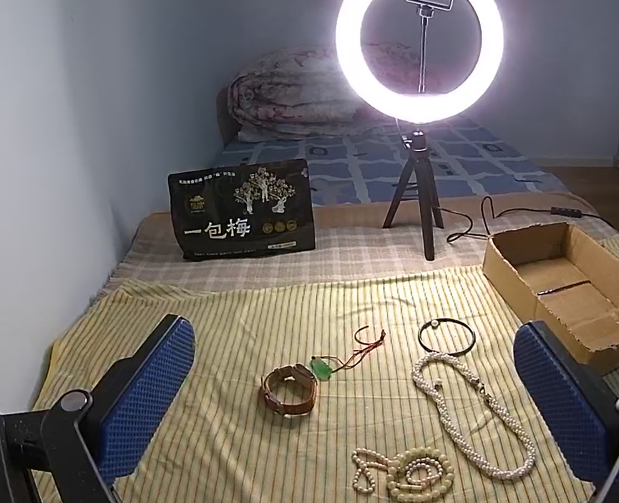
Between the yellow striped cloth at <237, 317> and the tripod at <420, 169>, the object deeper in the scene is the tripod.
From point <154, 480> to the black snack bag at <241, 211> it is 17.0 in.
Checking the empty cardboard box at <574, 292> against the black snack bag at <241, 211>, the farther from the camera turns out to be the black snack bag.
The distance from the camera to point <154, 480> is 12.0 in.
